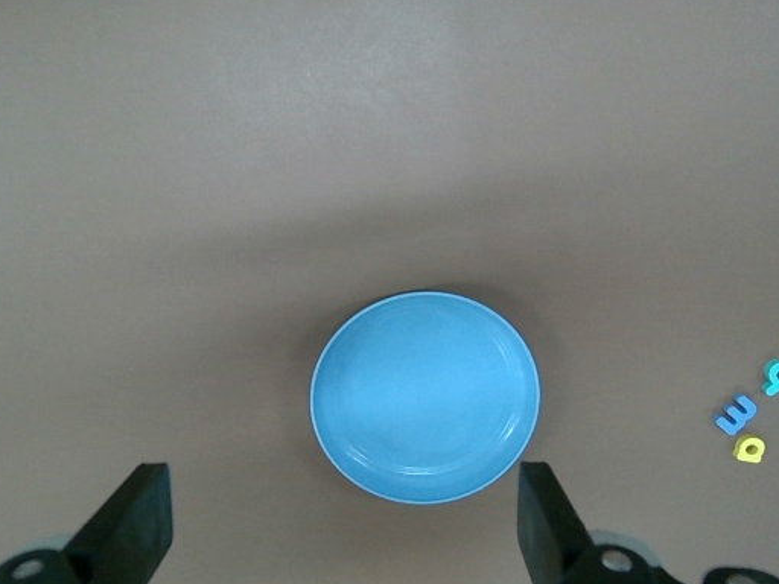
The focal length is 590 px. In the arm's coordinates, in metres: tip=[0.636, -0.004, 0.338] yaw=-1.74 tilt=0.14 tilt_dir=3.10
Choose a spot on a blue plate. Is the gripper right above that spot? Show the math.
Blue plate: at (425, 397)
Going straight down, the gripper lands at: (363, 234)
Offset right in the image ~ 0.052 m
Offset up in the image ~ -0.147 m
Image right, in the arm's axes = (cos(yaw), sin(yaw)) = (cos(-1.74), sin(-1.74)) = (-0.168, -0.986)
Image up, in the arm's axes = (-sin(yaw), cos(yaw)) = (0.986, -0.168)
Move = offset right * image right + offset up * image up = 0.052 * (-0.168, -0.986) + (-0.147) * (0.986, -0.168) = (-0.154, -0.027) m
Target = tip + move = (0.636, -0.004) + (-0.154, -0.027) = (0.482, -0.031) m
Distance to move = sqrt((-0.154)**2 + (-0.027)**2) = 0.156 m
Lined up (within 0.02 m)? 0.156 >= 0.02, so no
